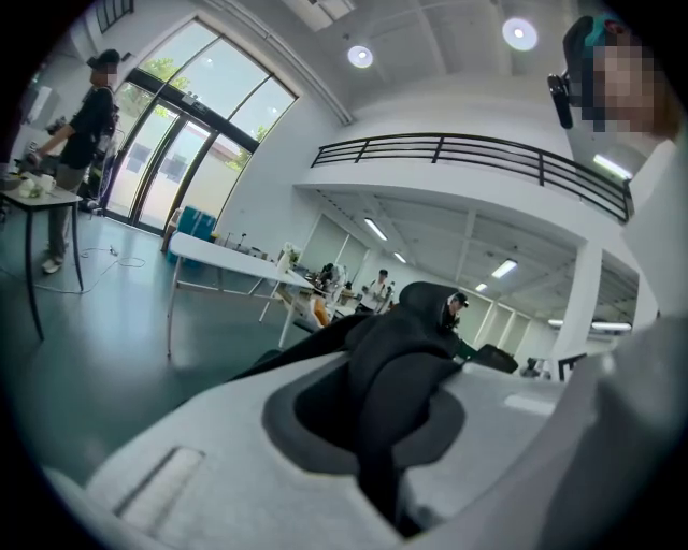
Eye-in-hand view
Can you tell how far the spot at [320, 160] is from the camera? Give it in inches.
Somewhere near 136.0 inches.

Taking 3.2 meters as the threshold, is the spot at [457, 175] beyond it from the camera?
no

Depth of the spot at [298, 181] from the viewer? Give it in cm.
The camera is 350.3 centimeters from the spot at [298, 181].

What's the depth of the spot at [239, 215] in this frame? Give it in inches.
It's 118.4 inches away.

